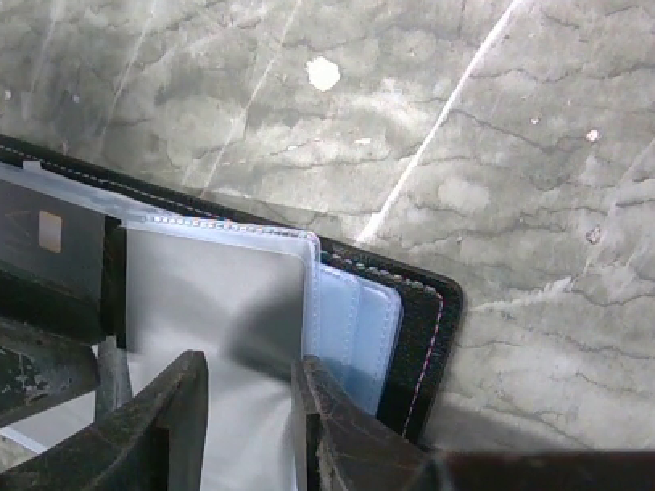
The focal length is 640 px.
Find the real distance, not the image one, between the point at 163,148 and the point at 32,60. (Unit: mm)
Roughly 52 mm in a straight line.
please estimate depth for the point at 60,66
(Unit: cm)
Looks like 17.3 cm.
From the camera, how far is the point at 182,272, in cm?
15.9 cm.
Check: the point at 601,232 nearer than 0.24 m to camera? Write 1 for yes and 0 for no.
1
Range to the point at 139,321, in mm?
The point at 139,321 sits about 169 mm away.
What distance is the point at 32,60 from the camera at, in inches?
About 7.0 in.
